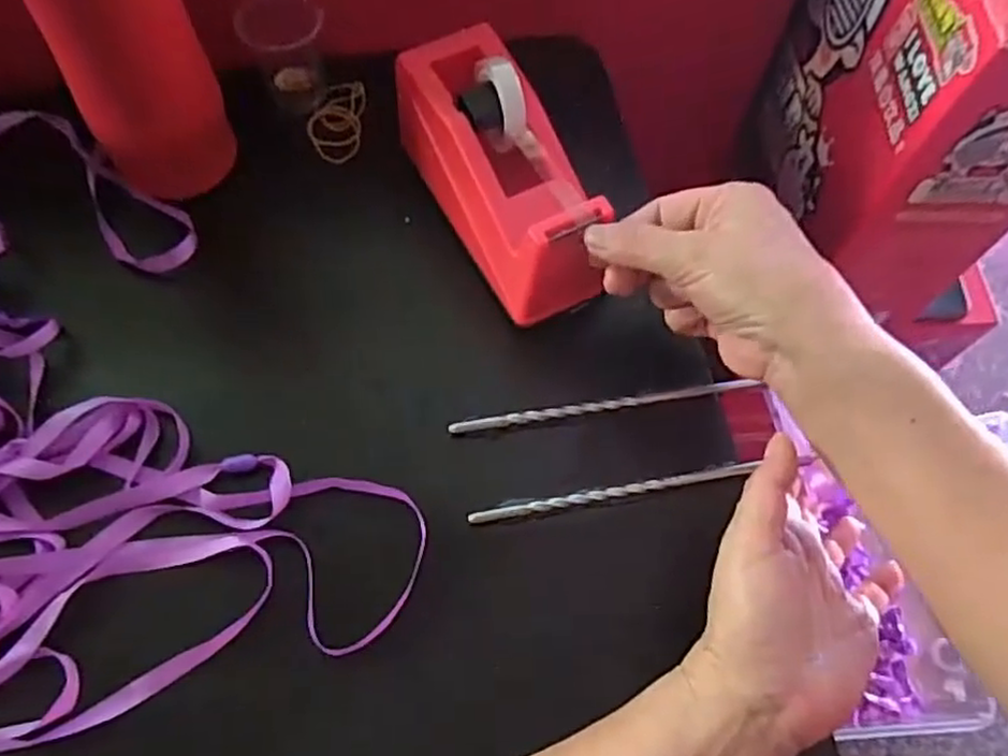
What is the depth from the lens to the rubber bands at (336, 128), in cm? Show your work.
Edges: (346, 82), (335, 165)
True size across the line of sight ≈ 5.3 cm
Apparent size = sqrt((346 - 335)^2 + (165 - 82)^2) = 84 px
Focal length ≈ 740 px
Distance from the camera = focal length * true size / apparent size = 740 * 5.3 / 84 = 46.7 cm
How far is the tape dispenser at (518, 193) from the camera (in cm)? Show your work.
Edges: (422, 46), (587, 302)
True size across the line of sight ≈ 16.2 cm
Apparent size = sqrt((587 - 422)^2 + (302 - 46)^2) = 305 px
Distance from the camera = focal length * true size / apparent size = 740 * 16.2 / 305 = 39.3 cm
